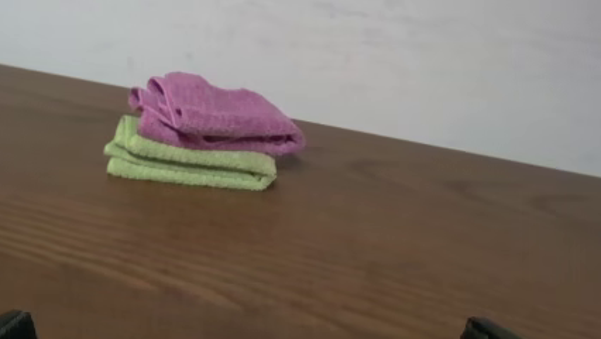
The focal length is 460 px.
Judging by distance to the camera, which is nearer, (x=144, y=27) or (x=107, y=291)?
(x=107, y=291)

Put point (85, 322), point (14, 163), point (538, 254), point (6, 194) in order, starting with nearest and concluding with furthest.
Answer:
point (85, 322) → point (6, 194) → point (14, 163) → point (538, 254)

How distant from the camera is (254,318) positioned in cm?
31.4

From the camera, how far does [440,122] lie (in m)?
0.661

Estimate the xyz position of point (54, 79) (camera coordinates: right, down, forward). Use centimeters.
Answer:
(-34.4, -12.6, 60.5)

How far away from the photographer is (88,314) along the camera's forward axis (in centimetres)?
28.7

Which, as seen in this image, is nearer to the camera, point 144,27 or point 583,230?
point 583,230

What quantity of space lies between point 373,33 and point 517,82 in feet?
0.647

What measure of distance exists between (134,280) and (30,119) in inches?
11.61

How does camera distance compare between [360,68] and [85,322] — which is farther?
[360,68]

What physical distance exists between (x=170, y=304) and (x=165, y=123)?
0.180 m

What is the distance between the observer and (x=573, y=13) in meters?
0.595

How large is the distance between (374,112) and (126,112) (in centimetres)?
33.8

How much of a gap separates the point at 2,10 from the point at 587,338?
2.590ft

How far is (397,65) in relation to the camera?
0.632 m

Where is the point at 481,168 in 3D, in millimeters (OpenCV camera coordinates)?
(221, 0, 596)

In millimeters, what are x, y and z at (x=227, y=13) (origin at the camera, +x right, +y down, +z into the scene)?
(-99, -211, 615)

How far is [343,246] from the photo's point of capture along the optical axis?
1.325ft

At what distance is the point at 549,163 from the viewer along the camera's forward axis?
0.677m

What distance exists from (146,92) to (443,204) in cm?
32.6

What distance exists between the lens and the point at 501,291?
0.393m

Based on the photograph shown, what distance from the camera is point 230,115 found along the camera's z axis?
0.427 m

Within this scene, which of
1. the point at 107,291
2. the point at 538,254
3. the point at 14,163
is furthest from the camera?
the point at 538,254
